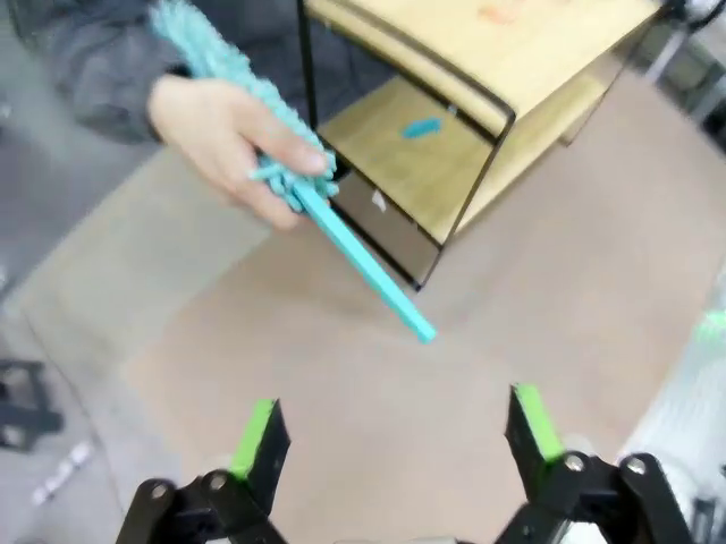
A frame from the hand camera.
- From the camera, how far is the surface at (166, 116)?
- 25.6 centimeters
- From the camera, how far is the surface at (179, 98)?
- 25.0 centimeters
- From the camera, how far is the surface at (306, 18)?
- 29.8 centimeters
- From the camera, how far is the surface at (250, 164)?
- 25.6 centimeters
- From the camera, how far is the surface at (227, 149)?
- 25.1 centimeters
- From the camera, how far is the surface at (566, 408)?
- 51.2 centimeters
